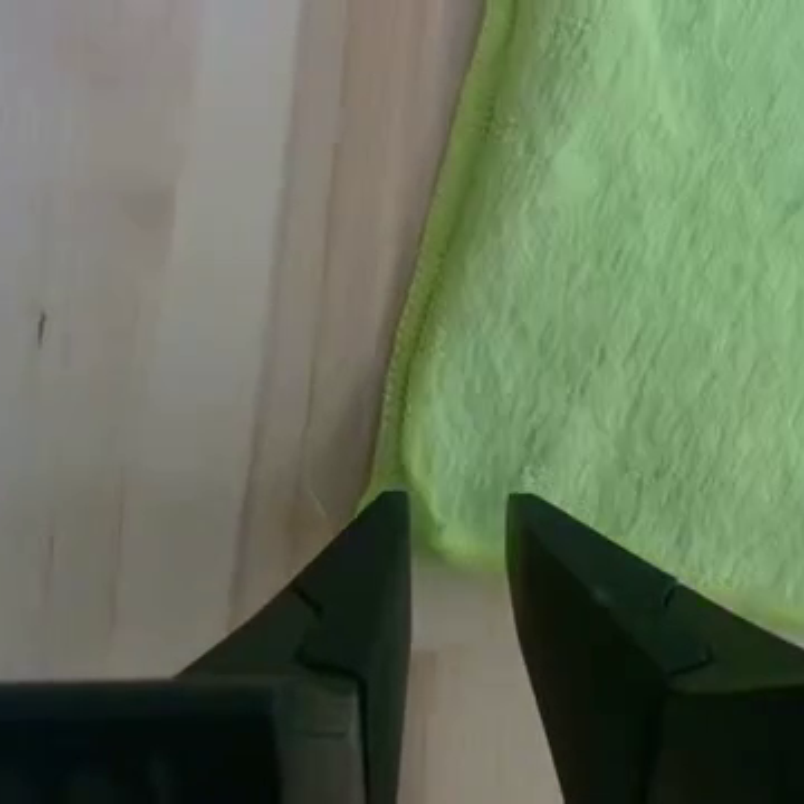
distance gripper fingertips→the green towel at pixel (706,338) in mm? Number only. 70
